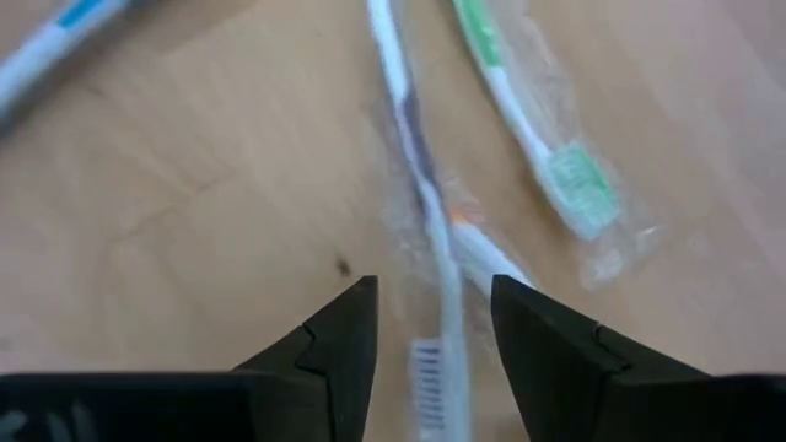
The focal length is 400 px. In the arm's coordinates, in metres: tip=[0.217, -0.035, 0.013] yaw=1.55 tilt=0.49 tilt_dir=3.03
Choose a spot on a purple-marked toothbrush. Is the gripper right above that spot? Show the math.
Purple-marked toothbrush: pixel (431, 215)
Spot straight below the gripper: (424, 287)
Offset right in the image ~ 0.004 m
Offset up in the image ~ 0.024 m
Image right, in the arm's axes = (cos(yaw), sin(yaw)) = (cos(1.55), sin(1.55)) = (0.021, 1.000)
Image up, in the arm's axes = (-sin(yaw), cos(yaw)) = (-1.000, 0.021)
Move = offset right * image right + offset up * image up = 0.004 * (0.021, 1.000) + 0.024 * (-1.000, 0.021) = (-0.024, 0.005) m
New position = tip + move = (0.217, -0.035) + (-0.024, 0.005) = (0.193, -0.030) m
Distance to move = sqrt((-0.024)**2 + 0.005**2) = 0.025 m
Lined up (within 0.02 m)? 0.025 >= 0.02, so no
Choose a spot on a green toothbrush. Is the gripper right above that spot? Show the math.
Green toothbrush: pixel (528, 123)
Spot straight below the gripper: (424, 287)
Offset right in the image ~ 0.038 m
Offset up in the image ~ 0.057 m
Image right, in the arm's axes = (cos(yaw), sin(yaw)) = (cos(1.55), sin(1.55)) = (0.021, 1.000)
Image up, in the arm's axes = (-sin(yaw), cos(yaw)) = (-1.000, 0.021)
Move = offset right * image right + offset up * image up = 0.038 * (0.021, 1.000) + 0.057 * (-1.000, 0.021) = (-0.056, 0.039) m
New position = tip + move = (0.217, -0.035) + (-0.056, 0.039) = (0.161, 0.004) m
Distance to move = sqrt((-0.056)**2 + 0.039**2) = 0.068 m
Lined up (within 0.02 m)? 0.068 >= 0.02, so no
